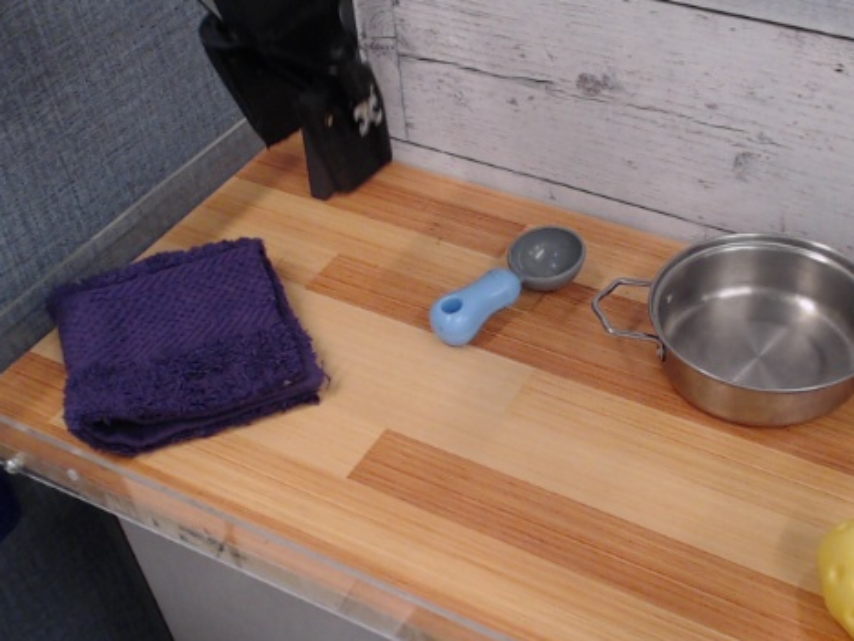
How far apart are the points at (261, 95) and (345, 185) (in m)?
0.062
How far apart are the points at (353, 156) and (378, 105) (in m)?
0.026
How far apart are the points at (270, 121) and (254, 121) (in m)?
0.008
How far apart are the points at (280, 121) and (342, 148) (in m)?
0.071
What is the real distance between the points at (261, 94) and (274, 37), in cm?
6.0
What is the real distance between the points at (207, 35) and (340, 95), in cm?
7.7
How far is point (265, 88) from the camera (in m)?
0.455
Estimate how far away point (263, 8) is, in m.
0.389
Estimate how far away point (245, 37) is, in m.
0.403
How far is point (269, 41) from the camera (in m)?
0.397
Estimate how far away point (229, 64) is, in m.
0.437
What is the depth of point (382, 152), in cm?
43.9
